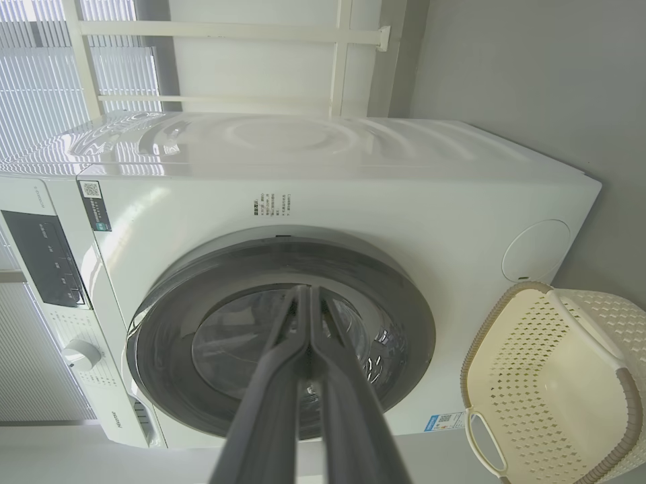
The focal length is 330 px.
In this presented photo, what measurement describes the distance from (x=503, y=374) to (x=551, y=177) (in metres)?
0.342

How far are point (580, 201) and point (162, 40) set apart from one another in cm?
132.9

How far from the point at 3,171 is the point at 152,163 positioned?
0.171 m

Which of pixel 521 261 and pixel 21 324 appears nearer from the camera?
pixel 521 261

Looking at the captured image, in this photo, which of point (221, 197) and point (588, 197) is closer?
point (221, 197)

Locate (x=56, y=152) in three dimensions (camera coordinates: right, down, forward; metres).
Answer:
(-0.374, -0.127, 0.441)

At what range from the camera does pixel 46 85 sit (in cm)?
122.4

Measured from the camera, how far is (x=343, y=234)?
0.439 m

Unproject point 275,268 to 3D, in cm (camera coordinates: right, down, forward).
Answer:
(-6.1, 3.4, 41.6)

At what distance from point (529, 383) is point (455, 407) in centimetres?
16.9

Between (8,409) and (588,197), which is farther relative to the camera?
(8,409)

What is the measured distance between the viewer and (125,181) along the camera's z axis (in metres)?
0.378

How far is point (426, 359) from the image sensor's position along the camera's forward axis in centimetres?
54.3

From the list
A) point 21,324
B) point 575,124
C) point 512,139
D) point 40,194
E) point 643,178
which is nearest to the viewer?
point 40,194

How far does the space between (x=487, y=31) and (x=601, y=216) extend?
0.515 meters

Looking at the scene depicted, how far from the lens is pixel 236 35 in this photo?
1170 millimetres

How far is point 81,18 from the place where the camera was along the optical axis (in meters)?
1.105

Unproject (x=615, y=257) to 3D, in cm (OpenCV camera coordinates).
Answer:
(41.3, 2.3, 48.2)

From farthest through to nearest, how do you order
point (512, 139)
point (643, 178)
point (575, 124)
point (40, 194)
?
point (512, 139)
point (575, 124)
point (643, 178)
point (40, 194)

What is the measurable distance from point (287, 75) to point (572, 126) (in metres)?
1.000

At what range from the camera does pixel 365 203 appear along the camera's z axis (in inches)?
17.23

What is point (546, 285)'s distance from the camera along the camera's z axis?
435mm

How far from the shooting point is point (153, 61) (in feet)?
4.008
